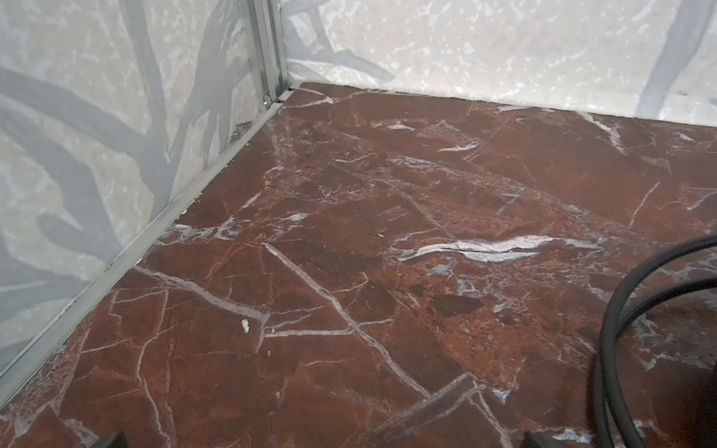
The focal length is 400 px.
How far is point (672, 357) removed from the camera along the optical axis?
213mm

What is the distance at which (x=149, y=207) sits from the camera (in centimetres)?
36.4

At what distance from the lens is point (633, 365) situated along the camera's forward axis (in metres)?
0.210

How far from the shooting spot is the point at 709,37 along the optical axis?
0.359 metres

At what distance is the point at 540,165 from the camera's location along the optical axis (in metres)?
0.329

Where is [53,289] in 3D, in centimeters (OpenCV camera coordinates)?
(-23.4, 4.7, 28.6)

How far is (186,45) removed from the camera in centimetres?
37.2

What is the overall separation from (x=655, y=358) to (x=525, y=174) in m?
0.148

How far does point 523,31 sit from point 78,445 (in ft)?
1.478

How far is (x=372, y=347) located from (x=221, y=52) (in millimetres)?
346

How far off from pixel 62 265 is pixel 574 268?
36.1 cm

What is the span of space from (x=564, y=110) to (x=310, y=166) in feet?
0.873

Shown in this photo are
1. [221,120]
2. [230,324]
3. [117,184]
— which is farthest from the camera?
[221,120]

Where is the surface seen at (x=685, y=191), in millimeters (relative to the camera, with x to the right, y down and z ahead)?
(226, -21, 302)

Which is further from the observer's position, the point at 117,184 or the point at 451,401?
the point at 117,184

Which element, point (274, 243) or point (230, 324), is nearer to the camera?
point (230, 324)

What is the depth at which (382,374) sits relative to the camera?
207mm

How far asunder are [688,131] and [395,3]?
278 millimetres

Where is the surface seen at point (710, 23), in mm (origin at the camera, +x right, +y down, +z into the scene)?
(282, -152, 354)

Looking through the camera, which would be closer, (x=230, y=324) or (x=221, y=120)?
(x=230, y=324)

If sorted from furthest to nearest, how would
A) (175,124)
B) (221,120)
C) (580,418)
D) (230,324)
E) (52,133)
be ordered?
(221,120), (175,124), (52,133), (230,324), (580,418)

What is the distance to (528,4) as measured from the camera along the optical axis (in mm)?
382

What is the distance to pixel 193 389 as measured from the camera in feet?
0.660
